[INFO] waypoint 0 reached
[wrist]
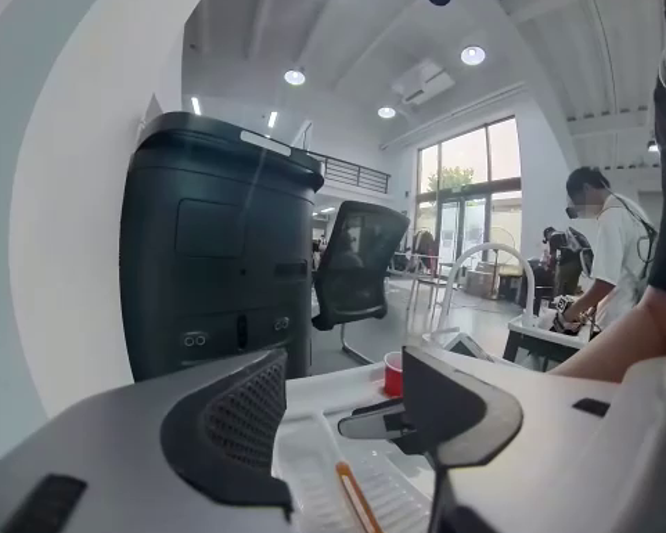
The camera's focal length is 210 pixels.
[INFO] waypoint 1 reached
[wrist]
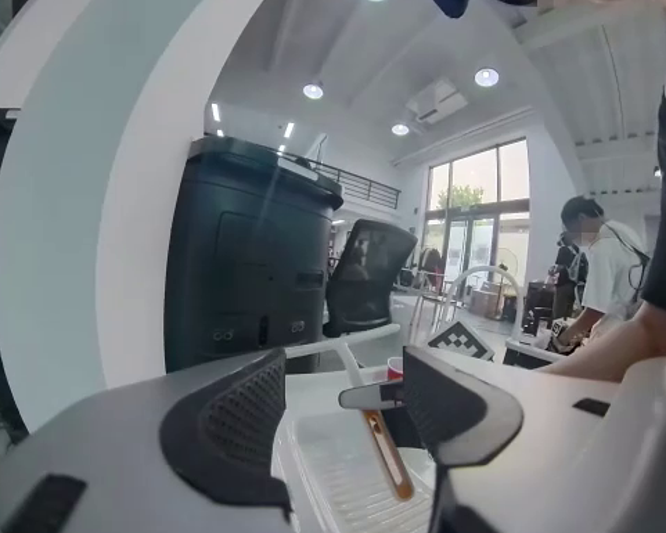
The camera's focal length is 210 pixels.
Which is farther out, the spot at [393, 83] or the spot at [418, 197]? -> The spot at [418, 197]
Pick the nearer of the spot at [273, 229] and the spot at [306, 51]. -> The spot at [273, 229]
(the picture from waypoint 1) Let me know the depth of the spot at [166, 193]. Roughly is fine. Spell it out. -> One foot
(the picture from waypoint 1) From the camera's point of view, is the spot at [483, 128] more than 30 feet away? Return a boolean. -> False
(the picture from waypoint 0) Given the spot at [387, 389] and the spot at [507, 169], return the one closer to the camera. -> The spot at [387, 389]
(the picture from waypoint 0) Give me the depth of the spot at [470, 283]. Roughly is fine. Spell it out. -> Thirteen feet
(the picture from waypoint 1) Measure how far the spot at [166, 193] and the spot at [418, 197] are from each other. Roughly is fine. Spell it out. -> Twenty-two feet
